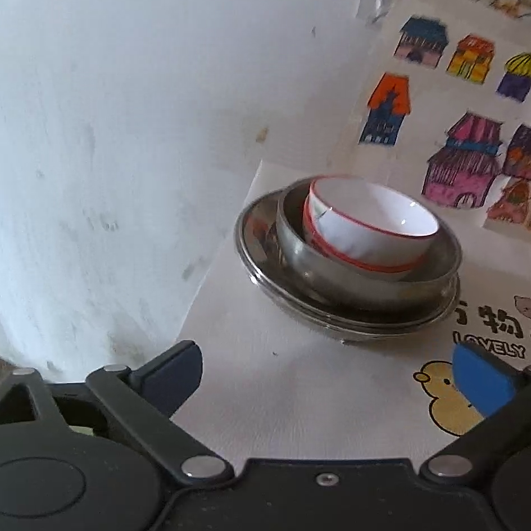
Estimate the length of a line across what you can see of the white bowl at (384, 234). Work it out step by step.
Actual span ≈ 7.7 cm
Opposite edges: (308, 200), (427, 248)
Apparent span = √((427 - 308)² + (248 - 200)²) = 128 px
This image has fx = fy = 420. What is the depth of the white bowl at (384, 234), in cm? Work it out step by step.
Distance = focal length × actual span / apparent span = 420 × 7.7 / 128 = 25.3 cm
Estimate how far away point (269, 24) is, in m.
0.375
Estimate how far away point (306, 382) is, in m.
0.224
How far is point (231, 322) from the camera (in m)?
0.247
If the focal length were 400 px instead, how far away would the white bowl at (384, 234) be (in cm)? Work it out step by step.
Distance = focal length × actual span / apparent span = 400 × 7.7 / 128 = 24.1 cm
